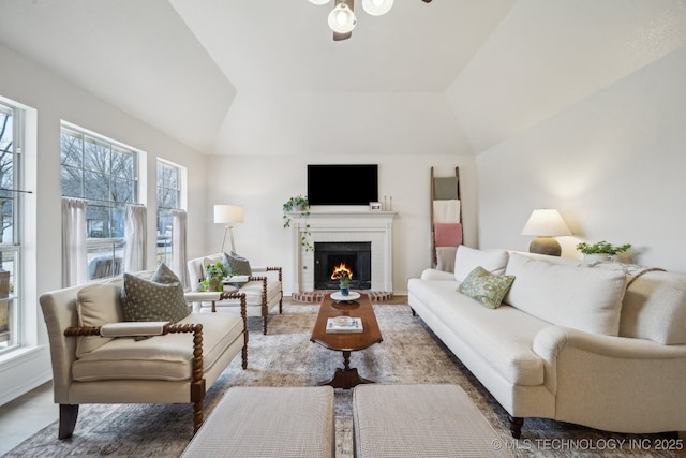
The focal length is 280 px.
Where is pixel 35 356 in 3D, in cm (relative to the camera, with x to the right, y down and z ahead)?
(-235, 98, 216)

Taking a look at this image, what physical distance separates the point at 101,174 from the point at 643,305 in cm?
461

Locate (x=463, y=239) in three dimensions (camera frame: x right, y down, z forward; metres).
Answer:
(2.16, 0.19, 5.05)

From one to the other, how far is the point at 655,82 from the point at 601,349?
2.19 meters

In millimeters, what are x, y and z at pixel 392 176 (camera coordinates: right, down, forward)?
(896, -944, 5074)

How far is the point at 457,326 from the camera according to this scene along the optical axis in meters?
2.31

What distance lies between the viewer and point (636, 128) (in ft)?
7.75

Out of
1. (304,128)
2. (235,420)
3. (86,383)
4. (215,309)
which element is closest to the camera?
(235,420)

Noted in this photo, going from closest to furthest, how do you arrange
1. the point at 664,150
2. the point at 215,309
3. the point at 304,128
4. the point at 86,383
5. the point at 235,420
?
the point at 235,420
the point at 86,383
the point at 664,150
the point at 215,309
the point at 304,128

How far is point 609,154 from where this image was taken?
260cm

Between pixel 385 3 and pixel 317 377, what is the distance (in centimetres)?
266

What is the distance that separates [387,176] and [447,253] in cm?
169

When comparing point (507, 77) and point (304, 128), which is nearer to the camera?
point (507, 77)

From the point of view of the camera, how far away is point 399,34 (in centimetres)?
294

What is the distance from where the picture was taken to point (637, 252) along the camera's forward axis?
92.9 inches

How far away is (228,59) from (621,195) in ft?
14.0

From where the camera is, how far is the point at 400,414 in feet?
3.80

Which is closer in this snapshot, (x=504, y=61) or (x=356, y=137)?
(x=504, y=61)

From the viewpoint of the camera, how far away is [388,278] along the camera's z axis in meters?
4.93

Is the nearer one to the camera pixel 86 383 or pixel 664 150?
pixel 86 383

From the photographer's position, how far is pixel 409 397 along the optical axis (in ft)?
4.17

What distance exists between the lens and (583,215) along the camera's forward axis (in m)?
2.88

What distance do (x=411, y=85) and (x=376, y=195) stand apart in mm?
1811
